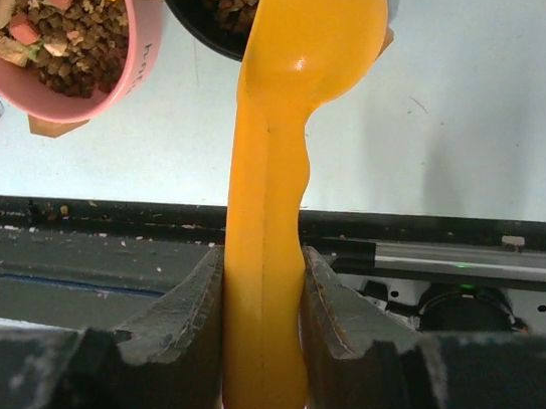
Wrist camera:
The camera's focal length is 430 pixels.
Query: Which sits closer to the camera, pixel 389,55 or pixel 512,295, in this frame?
Result: pixel 389,55
Query: Which sits closer to the camera, pixel 263,116 or pixel 33,42, in this frame?
Result: pixel 263,116
Query: Which sits closer to the camera, pixel 526,20 or pixel 225,362, in this frame?
Result: pixel 225,362
Query: Q: distance between pixel 311,335 and pixel 33,42? Measure in cm.
Result: about 26.2 centimeters
Query: depth from camera for pixel 311,335
Measure in cm.
Result: about 10.1 centimeters
Query: Distance, pixel 263,116 to pixel 225,362? Measure in cm.
Result: about 6.8 centimeters
Query: Estimate the real-world distance between pixel 512,295 and pixel 526,20. Measure in cm.
Result: about 18.5 centimeters
